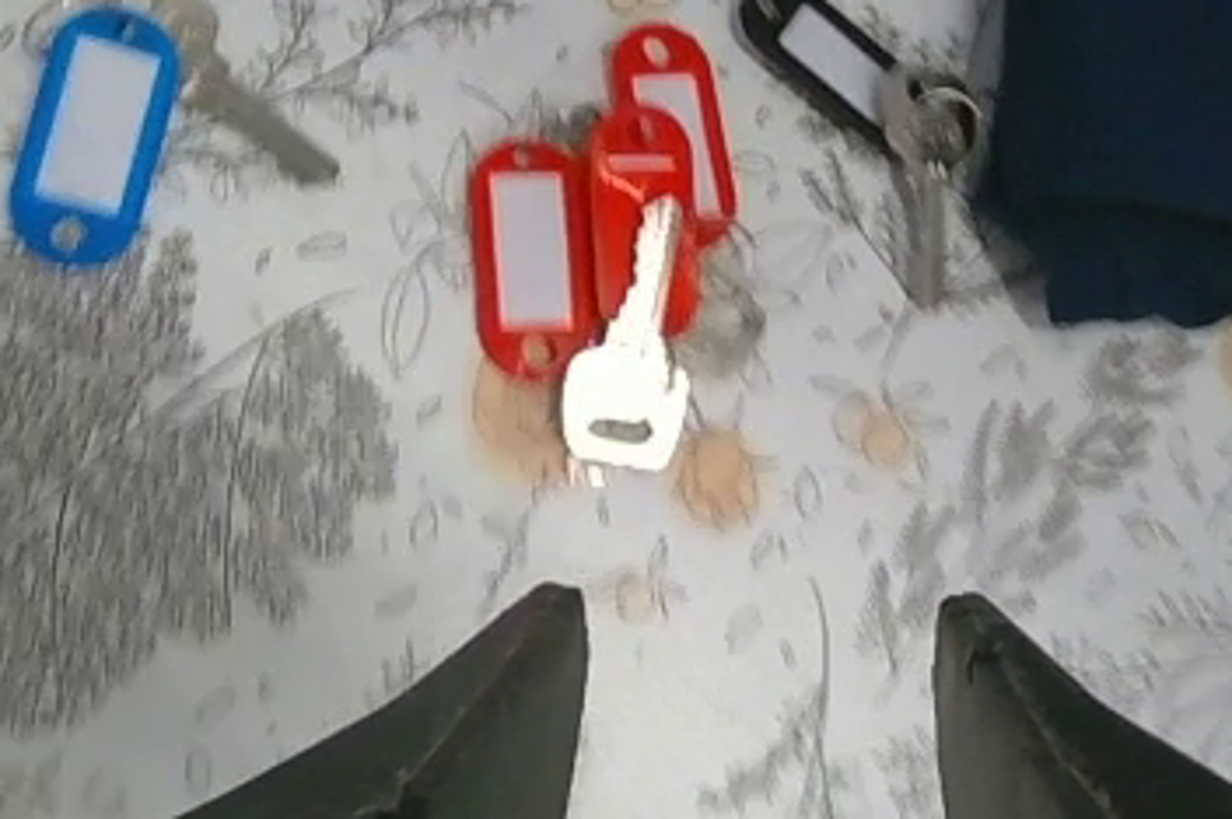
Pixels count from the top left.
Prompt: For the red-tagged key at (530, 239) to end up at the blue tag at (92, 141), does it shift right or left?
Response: Left

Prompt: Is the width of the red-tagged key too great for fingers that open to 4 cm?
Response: Nope

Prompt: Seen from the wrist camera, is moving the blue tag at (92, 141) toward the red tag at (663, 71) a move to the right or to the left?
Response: Right

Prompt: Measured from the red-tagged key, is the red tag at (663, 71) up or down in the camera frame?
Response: Up

